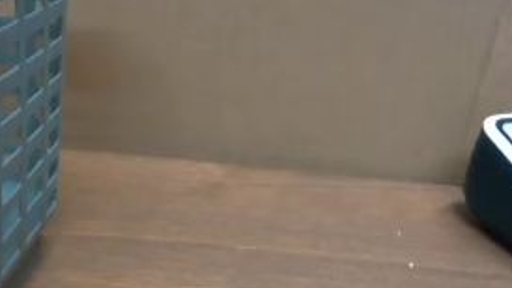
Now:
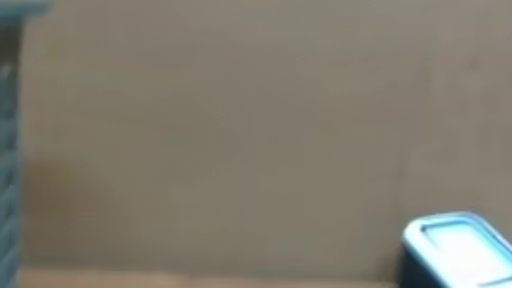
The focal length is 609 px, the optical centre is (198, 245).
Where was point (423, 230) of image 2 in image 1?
[501, 127]
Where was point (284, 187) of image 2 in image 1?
[349, 74]
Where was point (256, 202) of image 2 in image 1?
[316, 89]
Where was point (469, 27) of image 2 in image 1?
out of view
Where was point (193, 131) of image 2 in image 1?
[253, 5]
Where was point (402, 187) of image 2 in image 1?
[480, 80]
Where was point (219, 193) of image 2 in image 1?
[277, 77]
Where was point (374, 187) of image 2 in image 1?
[448, 78]
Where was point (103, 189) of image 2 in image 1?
[152, 67]
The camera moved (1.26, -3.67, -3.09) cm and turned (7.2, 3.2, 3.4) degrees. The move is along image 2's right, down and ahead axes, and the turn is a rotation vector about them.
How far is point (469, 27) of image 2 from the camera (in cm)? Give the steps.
Match in image 1: out of view, so can't triangulate
Depth by eye ≈ 55.1 cm
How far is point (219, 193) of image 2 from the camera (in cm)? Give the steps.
Match in image 1: (277, 77)
Lens distortion: small
Corrected for the turn = (277, 77) rotated by (-7.2, -3.2, -3.4) degrees = (233, 154)
Shift in y = 154 - 193 = -39 px
Pixels from centre = 154 - 245 = -91 px
Depth = (focal length · move down - pixels from centre · move ahead) / shift = (609 · (-3.67) - (-91) · (-3.09)) / (-39) = (-2235.03 - 281.19) / (-39) = -2516.22 / (-39) = 64.5 cm
